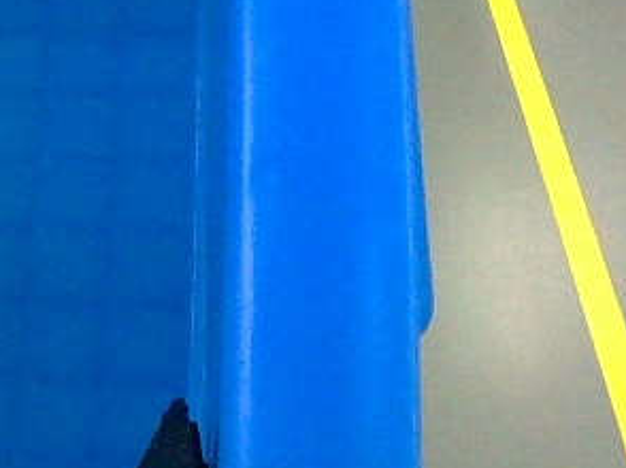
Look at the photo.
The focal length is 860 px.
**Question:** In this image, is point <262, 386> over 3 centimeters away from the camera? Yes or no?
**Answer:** yes

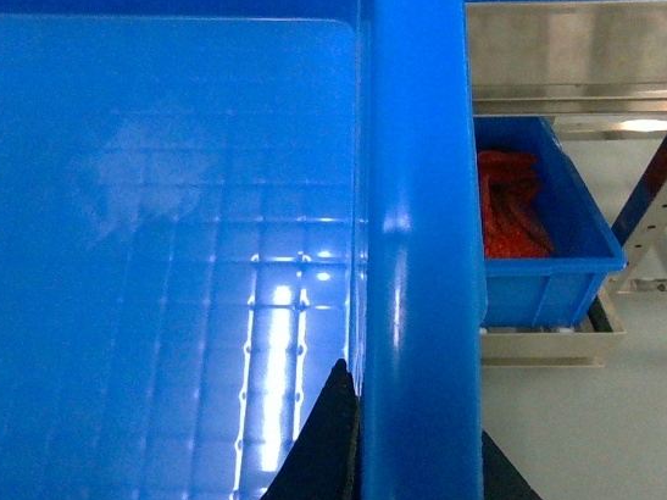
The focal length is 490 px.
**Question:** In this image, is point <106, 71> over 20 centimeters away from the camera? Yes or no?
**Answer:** yes

